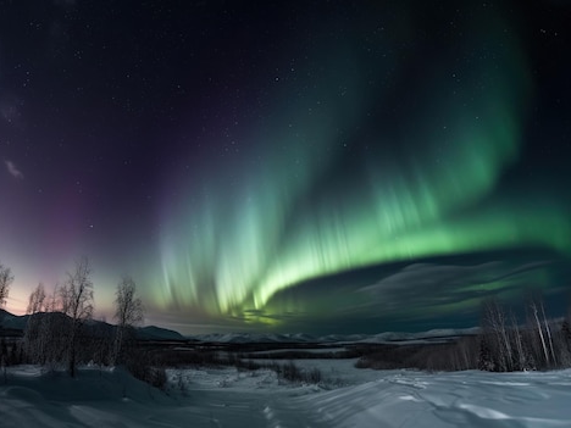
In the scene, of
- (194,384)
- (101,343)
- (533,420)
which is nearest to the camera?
(533,420)

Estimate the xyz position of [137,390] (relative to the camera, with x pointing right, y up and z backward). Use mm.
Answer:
(-7608, -9161, -19358)

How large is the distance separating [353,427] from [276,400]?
41.0 feet

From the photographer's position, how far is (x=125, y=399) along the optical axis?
53.6 feet

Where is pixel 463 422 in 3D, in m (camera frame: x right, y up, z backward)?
(4.42, -5.16, -8.70)

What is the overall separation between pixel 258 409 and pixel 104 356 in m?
32.9

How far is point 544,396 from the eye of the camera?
10.6 m

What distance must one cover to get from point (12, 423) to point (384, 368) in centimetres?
8065

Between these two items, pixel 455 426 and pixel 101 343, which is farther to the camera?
pixel 101 343

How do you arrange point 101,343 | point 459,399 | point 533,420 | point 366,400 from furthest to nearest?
point 101,343, point 366,400, point 459,399, point 533,420

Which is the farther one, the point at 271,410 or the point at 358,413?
the point at 271,410

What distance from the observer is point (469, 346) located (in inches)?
2797

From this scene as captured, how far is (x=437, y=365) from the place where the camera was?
73493mm

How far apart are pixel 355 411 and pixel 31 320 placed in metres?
61.5

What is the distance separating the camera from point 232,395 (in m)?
26.6

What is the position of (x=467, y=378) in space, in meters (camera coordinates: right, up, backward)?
(10.62, -9.54, -20.36)

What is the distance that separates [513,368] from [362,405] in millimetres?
48859

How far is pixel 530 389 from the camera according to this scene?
12457 mm

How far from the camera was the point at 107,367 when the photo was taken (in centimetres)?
2203

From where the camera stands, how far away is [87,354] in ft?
123

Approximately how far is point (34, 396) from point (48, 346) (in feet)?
126

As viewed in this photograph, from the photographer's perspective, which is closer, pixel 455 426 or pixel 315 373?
pixel 455 426

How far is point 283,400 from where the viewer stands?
2256cm
